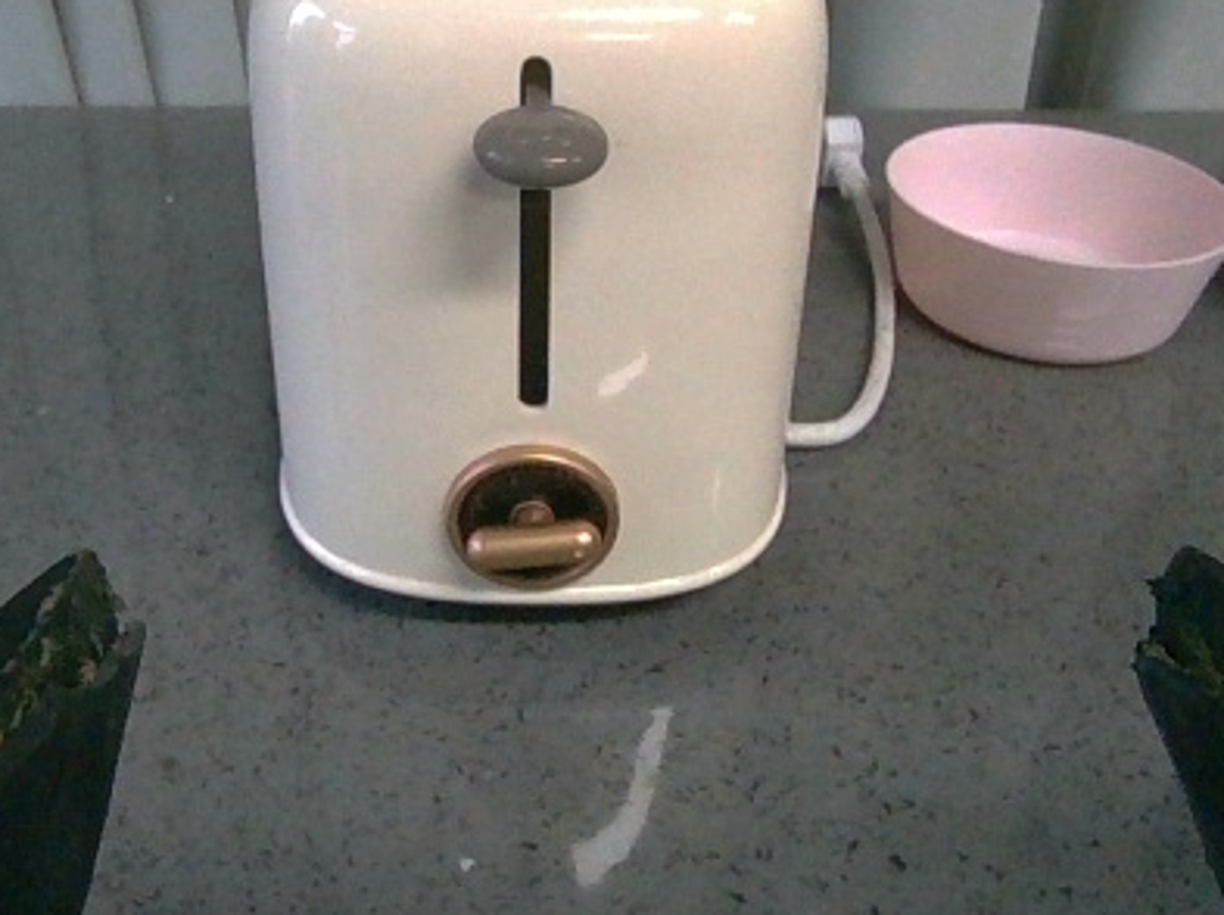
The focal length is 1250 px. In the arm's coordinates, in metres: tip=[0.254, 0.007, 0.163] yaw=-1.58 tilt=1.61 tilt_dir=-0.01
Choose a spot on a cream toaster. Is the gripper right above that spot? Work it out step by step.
Cream toaster: at (540, 197)
Spot straight below the gripper: below the image
Error right in the image ≈ -0.001 m
Error up in the image ≈ 0.134 m
Image right, in the arm's axes = (cos(yaw), sin(yaw)) = (cos(-1.58), sin(-1.58)) = (-0.009, -1.000)
Image up, in the arm's axes = (-sin(yaw), cos(yaw)) = (1.000, -0.009)
Move = error right × image right + error up × image up = -0.001 × (-0.009, -1.000) + 0.134 × (1.000, -0.009) = (0.134, 0.000) m
New position = tip + move = (0.254, 0.007) + (0.134, 0.000) = (0.388, 0.007) m
Distance to move = √(0.134² + 0.000²) = 0.134 m
Lined up (within 0.02 m)? 0.134 ≥ 0.02, so no
